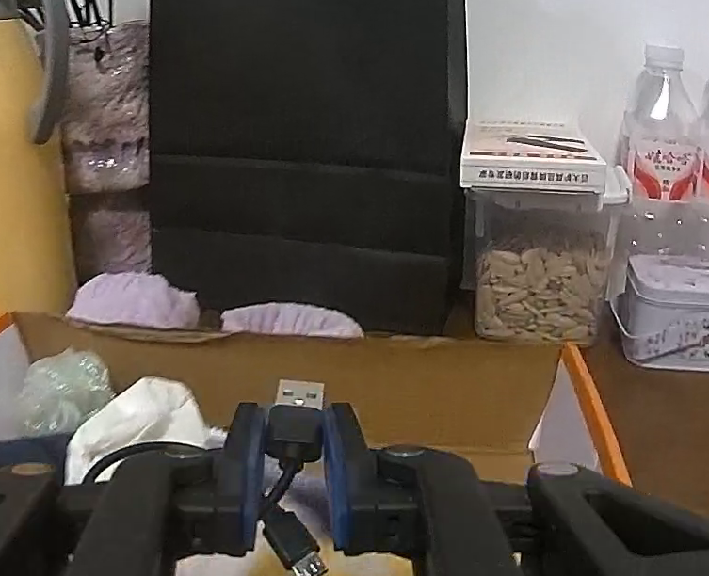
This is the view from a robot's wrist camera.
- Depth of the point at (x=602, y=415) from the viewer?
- 11.3in.
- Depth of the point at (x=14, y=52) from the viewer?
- 17.1in.
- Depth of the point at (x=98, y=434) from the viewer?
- 11.2in.
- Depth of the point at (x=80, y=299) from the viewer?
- 18.1in.
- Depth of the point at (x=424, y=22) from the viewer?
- 18.0in.
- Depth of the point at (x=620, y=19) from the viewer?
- 20.6in.
